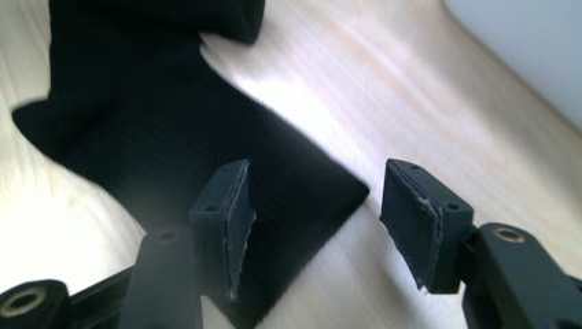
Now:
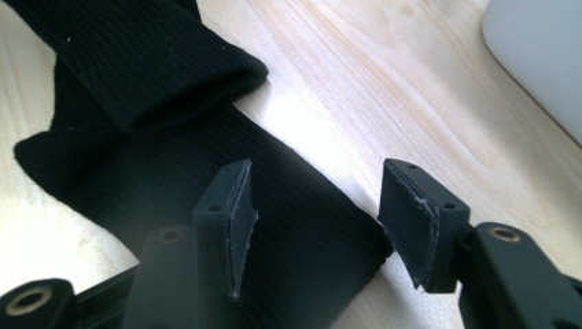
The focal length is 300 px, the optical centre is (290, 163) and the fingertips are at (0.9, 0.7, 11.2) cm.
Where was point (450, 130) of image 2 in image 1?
[414, 86]
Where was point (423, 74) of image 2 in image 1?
[387, 37]
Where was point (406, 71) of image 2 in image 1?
[372, 35]
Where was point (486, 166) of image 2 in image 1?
[448, 116]
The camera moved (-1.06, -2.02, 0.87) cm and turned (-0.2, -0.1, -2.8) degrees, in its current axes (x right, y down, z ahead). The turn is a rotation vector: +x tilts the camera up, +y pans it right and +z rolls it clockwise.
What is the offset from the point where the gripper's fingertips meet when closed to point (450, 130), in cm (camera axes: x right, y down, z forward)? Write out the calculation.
In image 1: (414, 86)
Lens distortion: small
Without the rotation = (414, 86) rotated by (0.2, 0.1, 2.8) degrees = (418, 91)
Shift in y = 91 - 130 = -39 px
Pixels from centre = 91 - 163 = -72 px
Depth = (focal length · move down - pixels from centre · move ahead) / shift = (300 · (-2.02) - (-72) · 0.87) / (-39) = (-606 - (-62.64)) / (-39) = -543.36 / (-39) = 13.9 cm
Right of the camera = (x - centre x) · depth / focal length = (450 - 290) · 13.9 / 300 = 7.4 cm
Down from the camera = (y - centre y) · depth / focal length = (130 - 163) · 13.9 / 300 = -1.5 cm
Offset = (right, down, depth) - fingertips = (7.4, -1.5, 13.9) - (0.9, 0.7, 11.2) = (6.5, -2.2, 2.7) cm
Between the fingers? no
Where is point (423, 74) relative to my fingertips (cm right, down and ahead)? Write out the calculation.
In image 1: (387, 37)
Lens distortion: small
Without the rotation = (387, 37) rotated by (0.2, 0.1, 2.8) degrees = (394, 41)
Shift in y = 41 - 74 = -33 px
Pixels from centre = 41 - 163 = -122 px
Depth = (focal length · move down - pixels from centre · move ahead) / shift = (300 · (-2.02) - (-122) · 0.87) / (-33) = (-606 - (-106.14)) / (-33) = -499.86 / (-33) = 15.1 cm
Right of the camera = (x - centre x) · depth / focal length = (423 - 290) · 15.1 / 300 = 6.7 cm
Down from the camera = (y - centre y) · depth / focal length = (74 - 163) · 15.1 / 300 = -4.5 cm
Offset = (right, down, depth) - fingertips = (6.7, -4.5, 15.1) - (0.9, 0.7, 11.2) = (5.8, -5.2, 3.9) cm
Between the fingers? no
